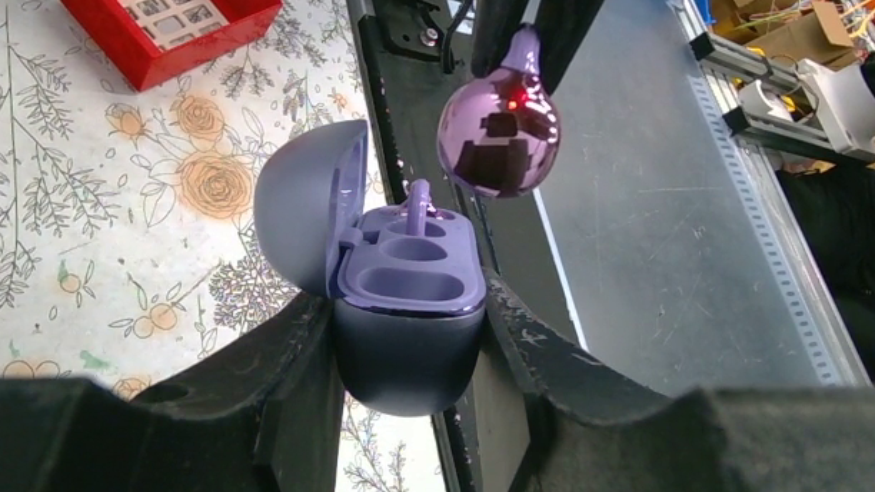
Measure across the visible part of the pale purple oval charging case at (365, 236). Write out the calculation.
Actual size ≈ 5.6 cm
Edge pixels: (302, 135), (463, 392)
Size in pixels = √((463 − 302)² + (392 − 135)²) = 303 px
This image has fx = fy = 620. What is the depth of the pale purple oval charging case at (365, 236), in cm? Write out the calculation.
Depth = focal length × actual size / size in pixels = 620 × 5.6 / 303 = 11.5 cm
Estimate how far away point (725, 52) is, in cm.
78.6
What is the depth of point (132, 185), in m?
0.303
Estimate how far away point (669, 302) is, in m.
0.518
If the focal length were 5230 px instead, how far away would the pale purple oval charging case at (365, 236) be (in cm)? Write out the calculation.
Depth = focal length × actual size / size in pixels = 5230 × 5.6 / 303 = 96.7 cm
